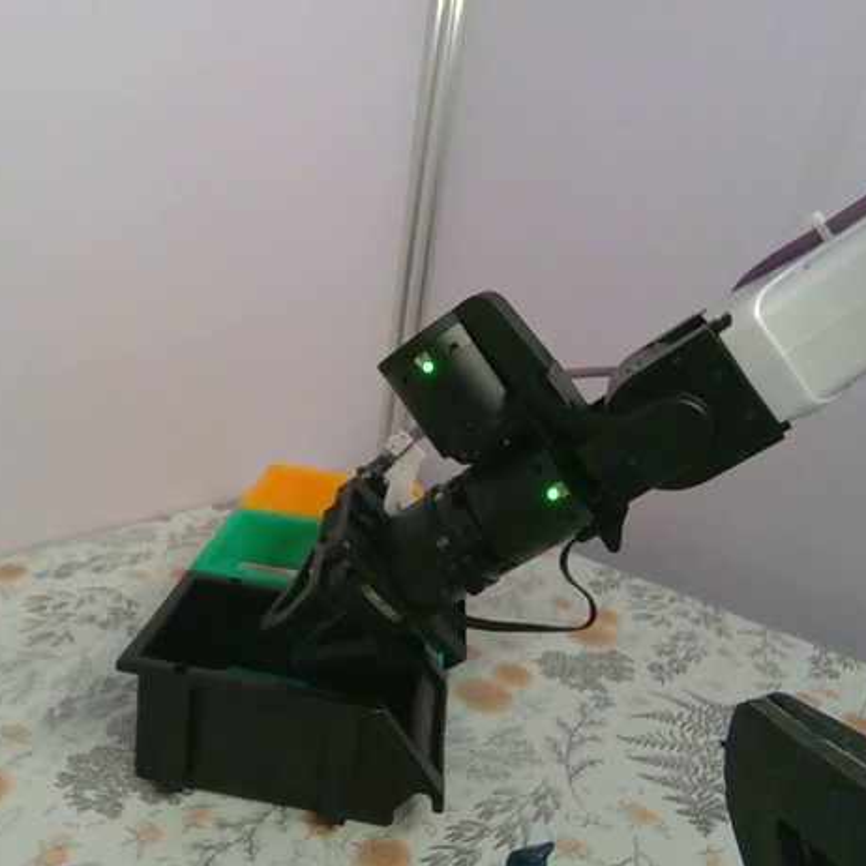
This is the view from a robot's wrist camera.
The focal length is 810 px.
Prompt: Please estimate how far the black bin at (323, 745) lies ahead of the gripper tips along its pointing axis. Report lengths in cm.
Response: Something like 24.6cm.

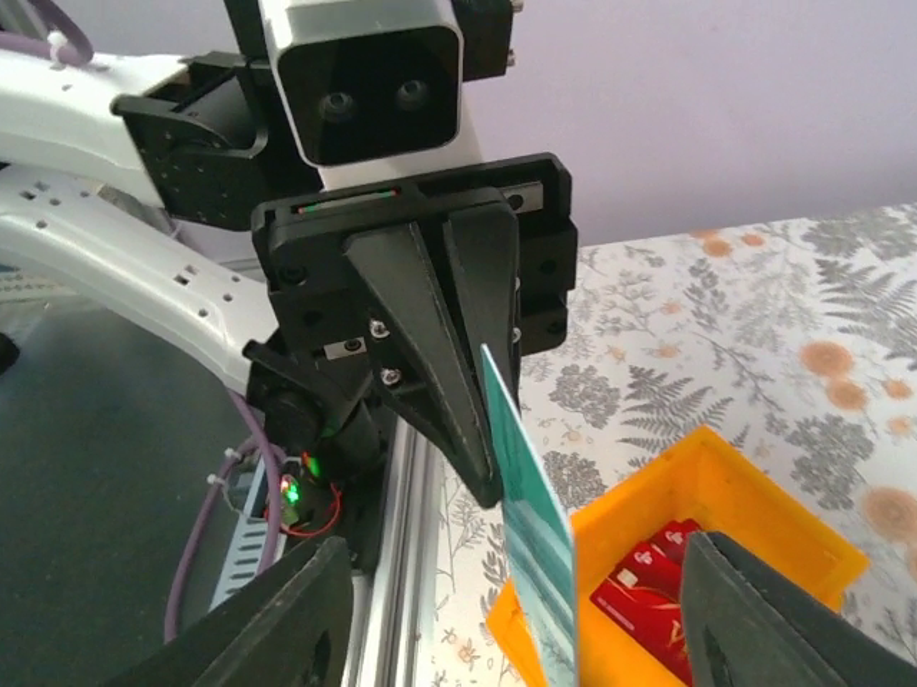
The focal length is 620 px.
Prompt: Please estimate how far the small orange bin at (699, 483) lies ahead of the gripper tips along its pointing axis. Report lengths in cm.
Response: Something like 26.4cm.

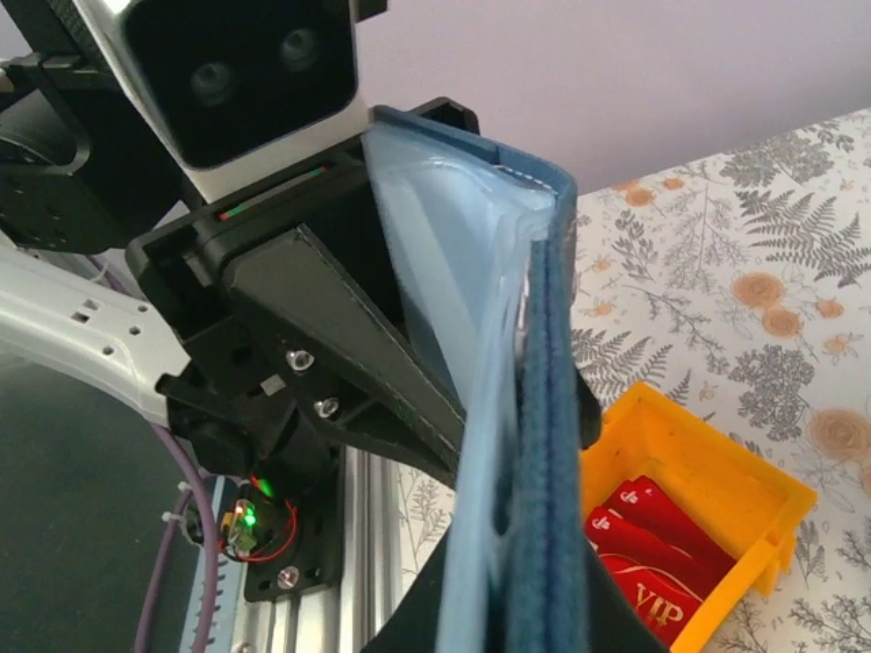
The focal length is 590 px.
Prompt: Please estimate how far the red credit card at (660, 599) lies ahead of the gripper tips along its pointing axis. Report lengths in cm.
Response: Something like 16.7cm.

